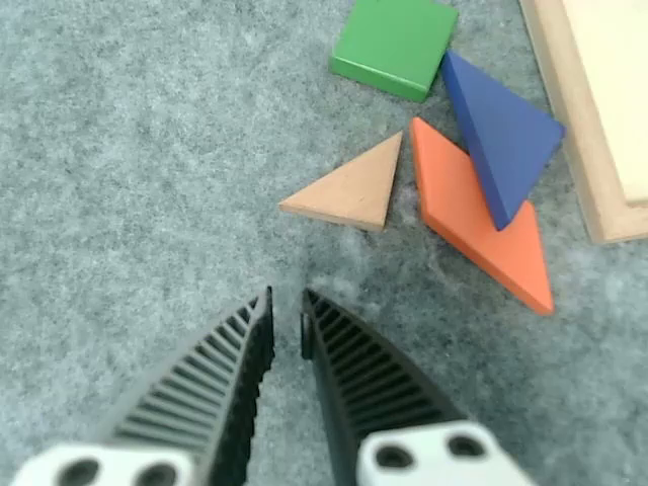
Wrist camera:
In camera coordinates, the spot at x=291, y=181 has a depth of 16 cm.
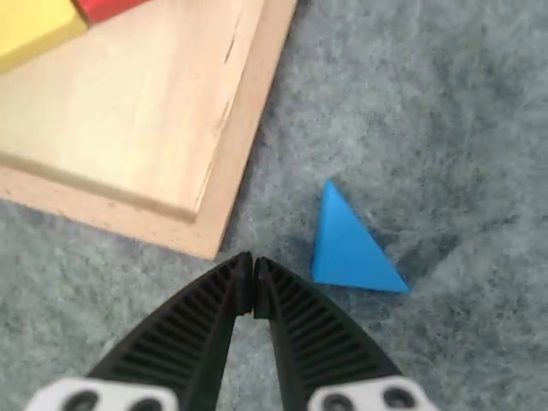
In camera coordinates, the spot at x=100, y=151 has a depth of 13 cm.
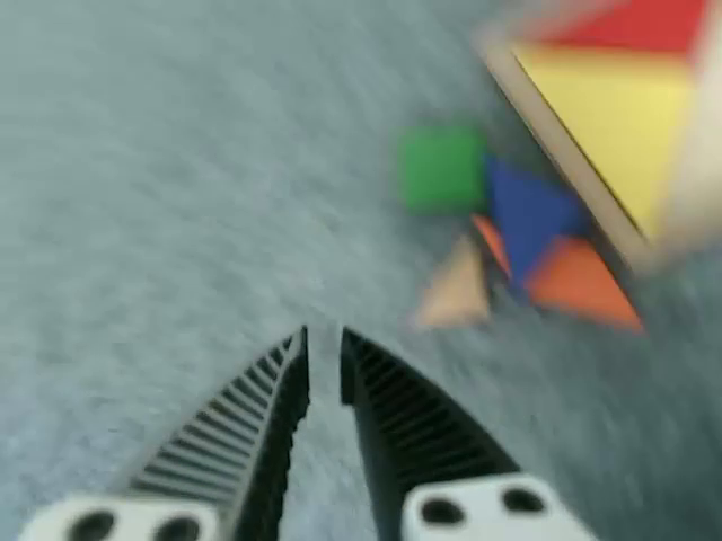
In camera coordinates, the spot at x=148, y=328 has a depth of 26 cm.
